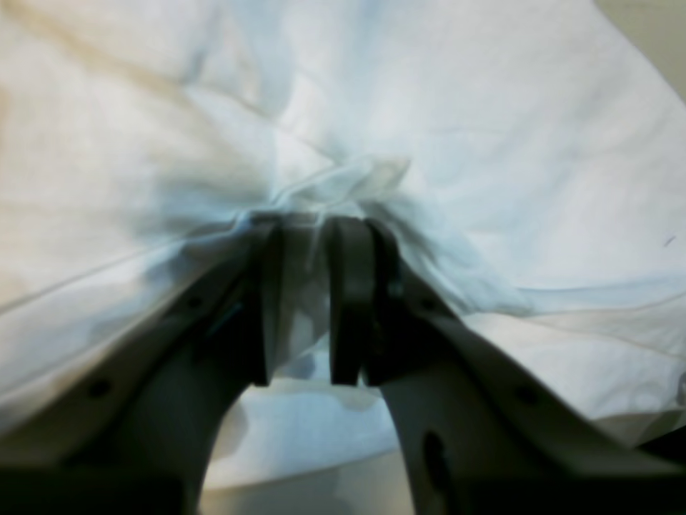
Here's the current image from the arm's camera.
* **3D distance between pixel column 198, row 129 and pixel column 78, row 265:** 5.1cm
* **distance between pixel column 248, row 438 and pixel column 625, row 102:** 21.6cm
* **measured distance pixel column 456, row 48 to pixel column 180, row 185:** 10.4cm
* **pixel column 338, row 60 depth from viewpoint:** 11.9cm
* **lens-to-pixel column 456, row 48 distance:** 13.7cm
